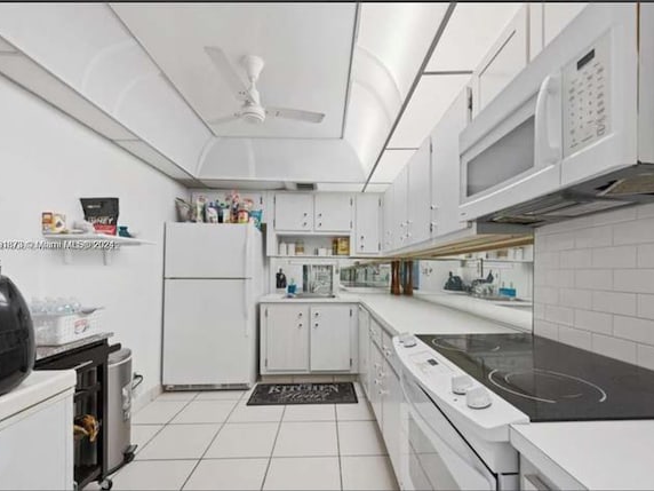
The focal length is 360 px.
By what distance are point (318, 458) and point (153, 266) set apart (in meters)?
2.19

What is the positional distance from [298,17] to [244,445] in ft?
8.63

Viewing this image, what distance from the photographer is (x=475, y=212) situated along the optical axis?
1486 millimetres

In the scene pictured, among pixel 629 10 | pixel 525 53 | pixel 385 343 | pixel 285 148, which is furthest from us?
pixel 285 148

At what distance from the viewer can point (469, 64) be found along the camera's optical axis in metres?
1.70

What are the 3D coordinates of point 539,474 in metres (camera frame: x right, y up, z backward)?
(0.41, -0.44, -0.68)

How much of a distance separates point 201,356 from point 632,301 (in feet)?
10.9

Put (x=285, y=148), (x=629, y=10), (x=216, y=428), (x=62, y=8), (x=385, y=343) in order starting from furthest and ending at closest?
(x=285, y=148)
(x=216, y=428)
(x=385, y=343)
(x=62, y=8)
(x=629, y=10)

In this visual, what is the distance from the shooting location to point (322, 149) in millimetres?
3675

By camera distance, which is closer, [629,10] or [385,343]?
[629,10]

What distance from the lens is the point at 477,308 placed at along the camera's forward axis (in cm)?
257

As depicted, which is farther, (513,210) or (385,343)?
(385,343)

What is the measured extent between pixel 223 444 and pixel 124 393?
0.74m

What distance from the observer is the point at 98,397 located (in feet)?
6.37

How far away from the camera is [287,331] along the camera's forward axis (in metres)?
3.79

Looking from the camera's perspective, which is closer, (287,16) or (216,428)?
(287,16)

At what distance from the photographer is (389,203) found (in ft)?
12.2

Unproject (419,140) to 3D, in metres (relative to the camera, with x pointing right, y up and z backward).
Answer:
(0.68, 0.77, -2.63)

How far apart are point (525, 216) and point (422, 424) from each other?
92 centimetres

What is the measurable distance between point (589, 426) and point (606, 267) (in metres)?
0.79

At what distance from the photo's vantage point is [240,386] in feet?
11.6

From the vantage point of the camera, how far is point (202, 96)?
8.95 feet

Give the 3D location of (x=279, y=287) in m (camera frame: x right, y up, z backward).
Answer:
(-0.58, -0.52, -4.47)
